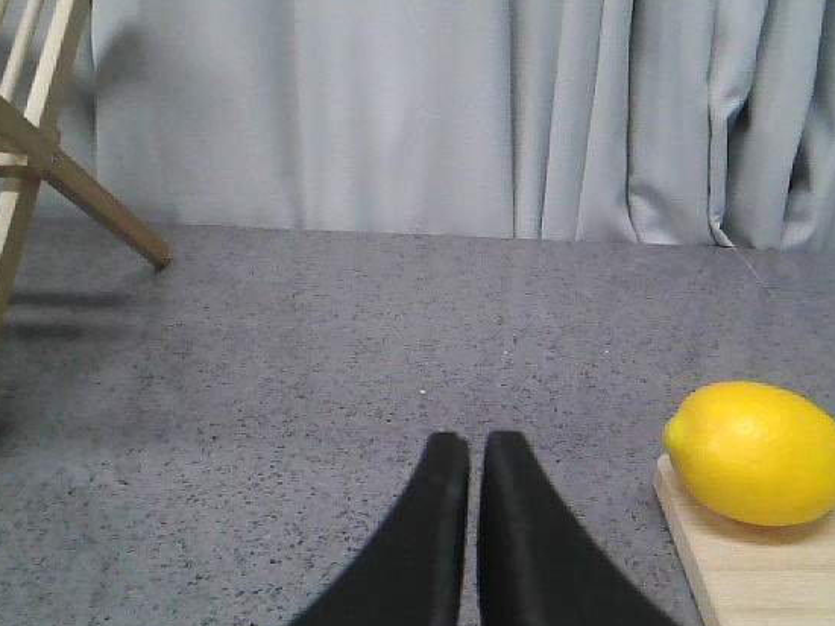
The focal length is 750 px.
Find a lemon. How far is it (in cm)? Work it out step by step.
Position in the image: (758, 453)
Endpoints: (759, 383), (759, 523)
Size in pixels = 523 - 383 = 140 px
Physical size ≈ 6.1 cm
Depth = focal length · physical size / size in pixels = 750 · 6.1 / 140 = 32.7 cm
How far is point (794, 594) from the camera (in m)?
0.32
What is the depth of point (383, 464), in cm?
41.2
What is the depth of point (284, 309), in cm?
56.2
